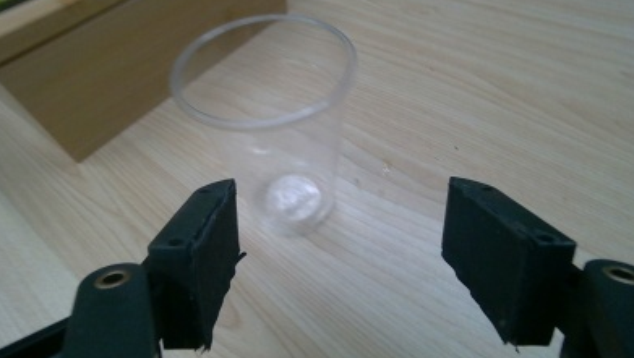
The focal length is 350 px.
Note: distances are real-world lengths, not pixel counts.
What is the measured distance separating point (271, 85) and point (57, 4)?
137 mm

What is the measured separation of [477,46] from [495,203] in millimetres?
250

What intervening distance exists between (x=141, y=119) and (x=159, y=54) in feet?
0.163

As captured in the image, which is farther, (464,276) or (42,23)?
(42,23)

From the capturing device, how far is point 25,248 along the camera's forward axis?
200 mm

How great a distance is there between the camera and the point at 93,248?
0.197 meters

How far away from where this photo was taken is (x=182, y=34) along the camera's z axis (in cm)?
25.8

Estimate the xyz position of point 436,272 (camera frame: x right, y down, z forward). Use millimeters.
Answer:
(60, 47, 176)

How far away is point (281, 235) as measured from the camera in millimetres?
195

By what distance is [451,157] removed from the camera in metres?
0.219

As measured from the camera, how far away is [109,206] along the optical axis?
21.4cm

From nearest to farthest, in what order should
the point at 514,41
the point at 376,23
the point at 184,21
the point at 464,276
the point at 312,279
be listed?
1. the point at 464,276
2. the point at 312,279
3. the point at 184,21
4. the point at 514,41
5. the point at 376,23

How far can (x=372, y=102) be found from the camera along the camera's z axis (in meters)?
0.254

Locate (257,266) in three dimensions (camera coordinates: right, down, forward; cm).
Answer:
(-3.1, 4.6, 18.4)

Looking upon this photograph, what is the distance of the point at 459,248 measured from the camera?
9.1 centimetres

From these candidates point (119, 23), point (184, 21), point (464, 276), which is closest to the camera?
point (464, 276)

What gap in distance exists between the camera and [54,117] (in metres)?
0.212

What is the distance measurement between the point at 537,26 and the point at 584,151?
0.460 feet

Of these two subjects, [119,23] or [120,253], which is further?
[119,23]

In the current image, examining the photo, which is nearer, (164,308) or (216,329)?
(164,308)

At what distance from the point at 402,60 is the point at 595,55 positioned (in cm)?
14.3

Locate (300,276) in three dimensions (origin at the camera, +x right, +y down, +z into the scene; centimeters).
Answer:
(-0.8, 4.9, 17.9)

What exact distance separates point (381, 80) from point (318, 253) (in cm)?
15.0
